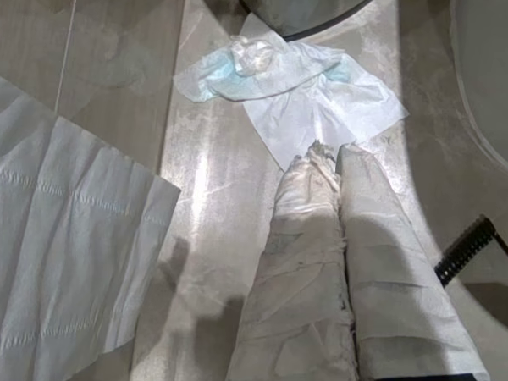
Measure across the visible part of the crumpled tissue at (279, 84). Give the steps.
Physical span ≈ 20.8 cm
Edges: (225, 46), (362, 143)
Span in pixels = √((362 − 225)² + (143 − 46)²) = 168 px
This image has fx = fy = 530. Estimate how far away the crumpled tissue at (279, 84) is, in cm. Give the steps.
Depth = focal length × physical span ÷ span in pixels = 530 × 20.8 ÷ 168 = 65.6 cm
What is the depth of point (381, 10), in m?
0.679
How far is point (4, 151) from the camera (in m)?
0.159
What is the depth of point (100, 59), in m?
0.460
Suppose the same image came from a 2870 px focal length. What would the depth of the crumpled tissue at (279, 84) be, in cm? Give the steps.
Depth = focal length × physical span ÷ span in pixels = 2870 × 20.8 ÷ 168 = 355.3 cm
